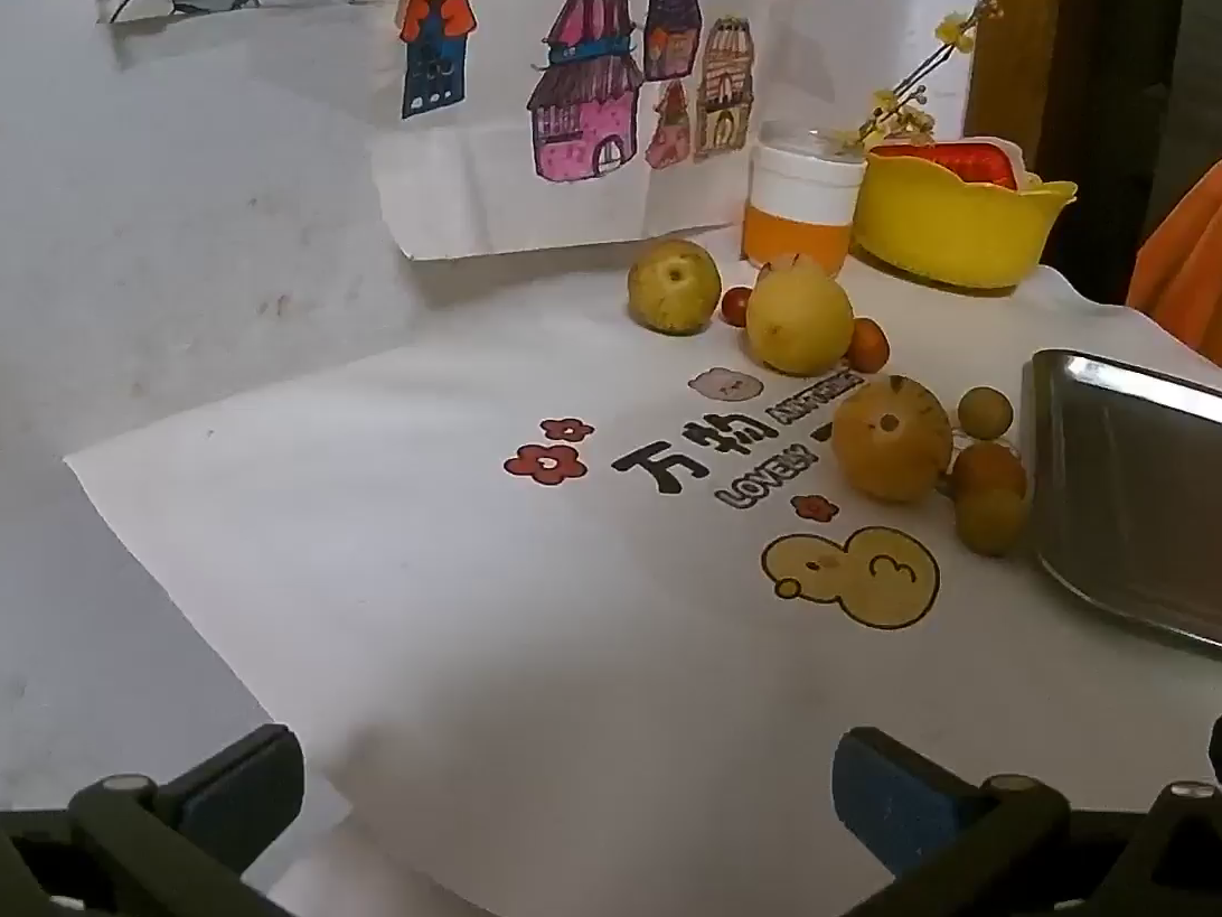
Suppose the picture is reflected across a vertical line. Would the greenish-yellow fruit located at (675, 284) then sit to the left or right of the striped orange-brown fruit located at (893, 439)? Right
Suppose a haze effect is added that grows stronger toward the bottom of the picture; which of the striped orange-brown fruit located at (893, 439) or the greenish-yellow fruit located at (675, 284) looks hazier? The striped orange-brown fruit
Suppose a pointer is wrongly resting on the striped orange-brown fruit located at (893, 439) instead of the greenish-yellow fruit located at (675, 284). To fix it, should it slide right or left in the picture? Left
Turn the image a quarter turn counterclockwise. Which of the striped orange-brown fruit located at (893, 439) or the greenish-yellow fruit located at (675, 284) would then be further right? The striped orange-brown fruit
